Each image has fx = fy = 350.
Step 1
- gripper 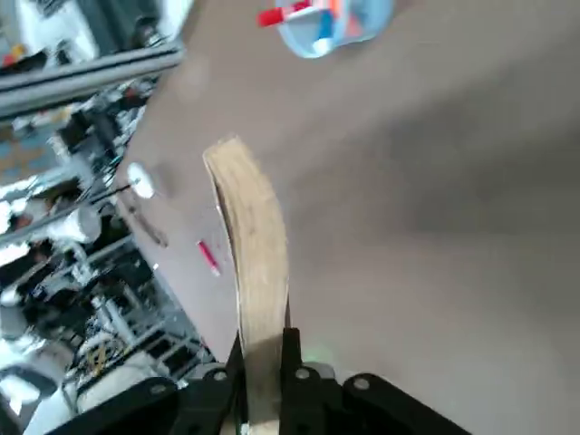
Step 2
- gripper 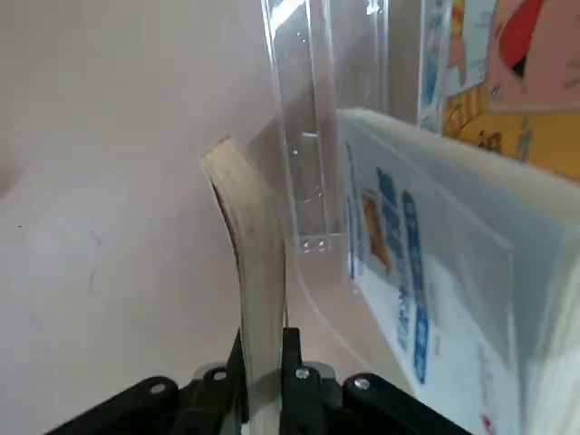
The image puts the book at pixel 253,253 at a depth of 0.13 metres.
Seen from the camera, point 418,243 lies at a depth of 0.19 metres.
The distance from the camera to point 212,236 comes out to 0.46 metres.
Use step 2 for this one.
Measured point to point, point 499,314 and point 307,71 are 0.31 metres apart.
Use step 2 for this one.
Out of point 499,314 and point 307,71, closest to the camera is point 499,314.
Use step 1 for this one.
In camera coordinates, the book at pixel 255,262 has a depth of 0.13 metres.
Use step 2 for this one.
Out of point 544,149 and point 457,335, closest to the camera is point 544,149.
